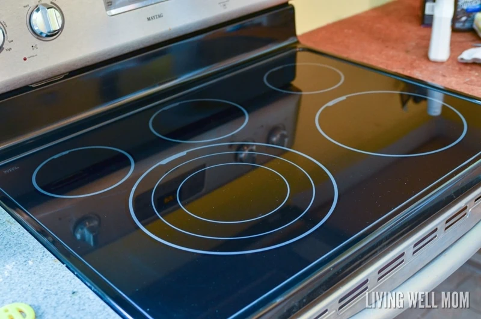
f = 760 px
I'd like the distance from the camera to the stove control knob near (46, 20). Tell me briefly.
About 1181 millimeters.
Can you tell how far the oven door vent slot near (353, 294) is from the camera? Tell me briefly.
992 millimeters or so.
I want to know how far the oven door vent slot near (353, 294) is from the burner ring near (233, 252). Tell me briefly.
About 166 millimeters apart.
Depth of the burner ring near (233, 252) from the viewer? Tell me briefly.
Roughly 986 millimeters.
What distance is the large dual burner ring near (238, 229) from the camera at? Tell me briefly.
About 1027 millimeters.
Give the depth of the spot at pixel (305, 209) relative to the camera. Answer in a sentence.
It's 1053 millimeters away.
Check: the spot at pixel (105, 153) nearer than 3000 millimeters to camera? Write 1 for yes and 0 for no.
1
Checking: how far is the spot at pixel (193, 242) from my camera right now? Tell me briefly.
About 1009 millimeters from the camera.
